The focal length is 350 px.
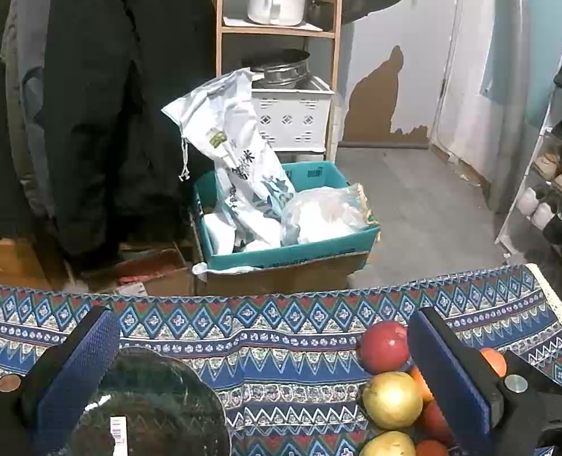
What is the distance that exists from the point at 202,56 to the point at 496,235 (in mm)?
1348

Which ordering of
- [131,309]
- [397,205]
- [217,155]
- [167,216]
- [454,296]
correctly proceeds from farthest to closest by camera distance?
[397,205] → [167,216] → [217,155] → [454,296] → [131,309]

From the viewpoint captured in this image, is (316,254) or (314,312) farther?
(316,254)

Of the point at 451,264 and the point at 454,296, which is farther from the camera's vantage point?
the point at 451,264

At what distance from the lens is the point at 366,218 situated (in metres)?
0.674

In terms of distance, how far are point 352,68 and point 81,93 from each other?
1415 millimetres

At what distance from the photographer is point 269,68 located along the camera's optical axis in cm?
85.7

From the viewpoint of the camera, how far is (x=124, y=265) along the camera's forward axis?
2.732 feet

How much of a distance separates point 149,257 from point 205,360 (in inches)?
20.39

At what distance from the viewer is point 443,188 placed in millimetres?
1602

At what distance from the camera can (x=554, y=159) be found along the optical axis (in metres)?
0.947

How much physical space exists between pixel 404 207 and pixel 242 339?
117.2 cm

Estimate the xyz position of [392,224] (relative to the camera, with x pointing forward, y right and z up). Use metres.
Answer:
(1.335, 0.439, 0.011)

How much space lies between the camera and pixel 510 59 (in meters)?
1.232

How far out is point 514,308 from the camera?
0.527 metres

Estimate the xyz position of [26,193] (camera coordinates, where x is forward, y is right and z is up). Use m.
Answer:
(0.568, -0.511, 0.063)

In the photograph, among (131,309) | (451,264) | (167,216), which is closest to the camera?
(131,309)

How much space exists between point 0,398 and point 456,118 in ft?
6.819

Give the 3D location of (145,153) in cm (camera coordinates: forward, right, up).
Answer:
(66.2, -27.4, 15.1)

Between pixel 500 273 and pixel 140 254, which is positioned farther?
pixel 140 254

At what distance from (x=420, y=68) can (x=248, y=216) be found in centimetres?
149.9

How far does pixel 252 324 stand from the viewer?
17.83 inches

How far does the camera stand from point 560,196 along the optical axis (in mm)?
948
